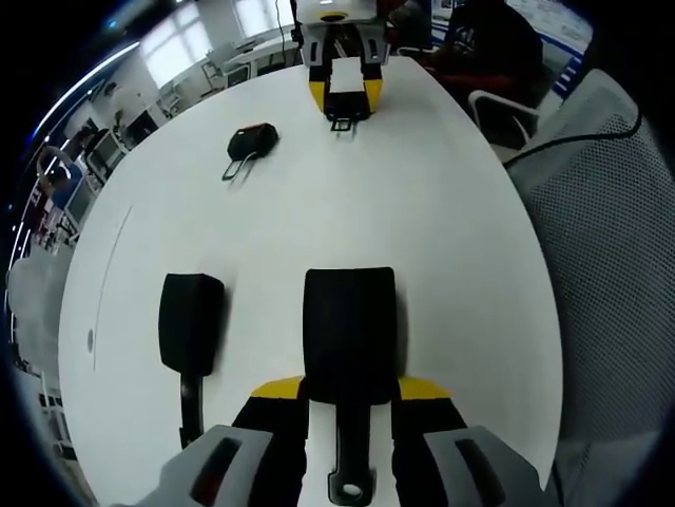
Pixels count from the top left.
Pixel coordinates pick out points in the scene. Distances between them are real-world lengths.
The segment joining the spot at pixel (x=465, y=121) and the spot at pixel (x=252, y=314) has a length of 30.9 centimetres.
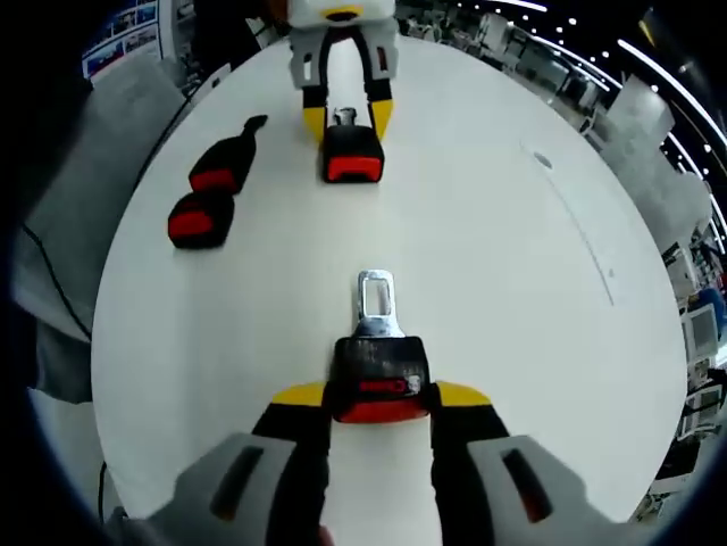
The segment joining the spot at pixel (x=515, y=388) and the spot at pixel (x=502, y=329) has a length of 4.6 centimetres.
